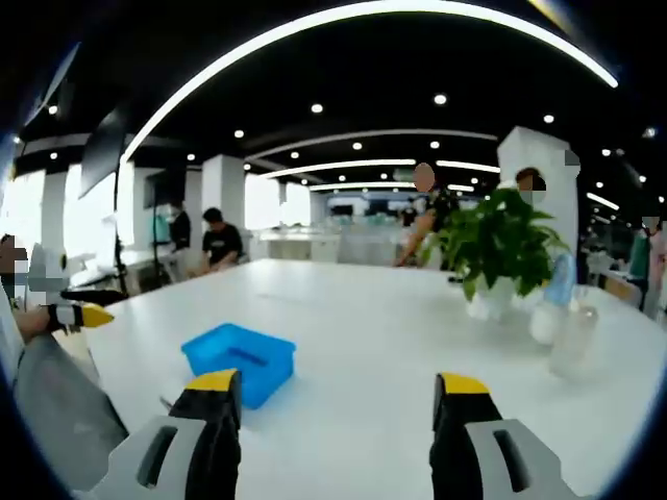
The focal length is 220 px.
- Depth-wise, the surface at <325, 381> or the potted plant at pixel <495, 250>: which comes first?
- the surface at <325, 381>
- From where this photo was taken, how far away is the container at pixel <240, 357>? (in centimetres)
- I'd say 36 centimetres.
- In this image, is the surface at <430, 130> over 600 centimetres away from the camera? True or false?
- false
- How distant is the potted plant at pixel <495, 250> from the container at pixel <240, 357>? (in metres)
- Close to 0.55 metres.
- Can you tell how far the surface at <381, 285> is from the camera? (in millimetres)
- Estimated at 827 millimetres.
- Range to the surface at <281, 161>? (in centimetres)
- Its depth is about 477 centimetres.
